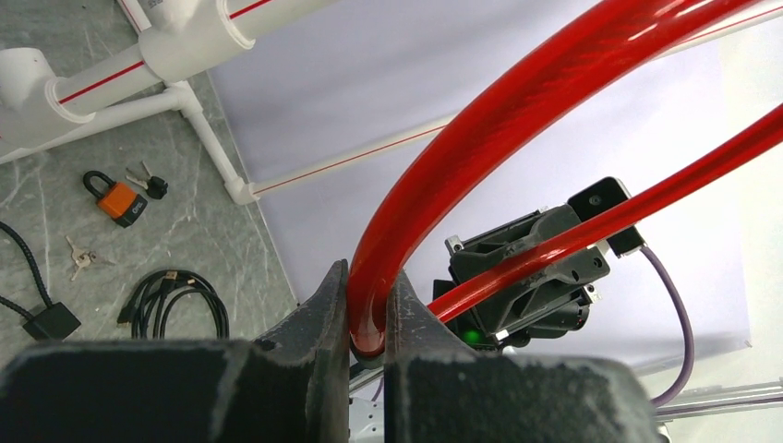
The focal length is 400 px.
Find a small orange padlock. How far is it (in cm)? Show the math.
Pixel: (121, 202)
Endpoints: (102, 208), (121, 182)
Span in pixels = √((121 - 102)² + (208 - 182)²) = 32 px
True span ≈ 3.9 cm
Depth = focal length × true span / span in pixels = 400 × 3.9 / 32 = 48.8 cm
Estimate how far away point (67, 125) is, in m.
0.283
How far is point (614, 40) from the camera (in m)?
0.067
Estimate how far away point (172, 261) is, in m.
0.559
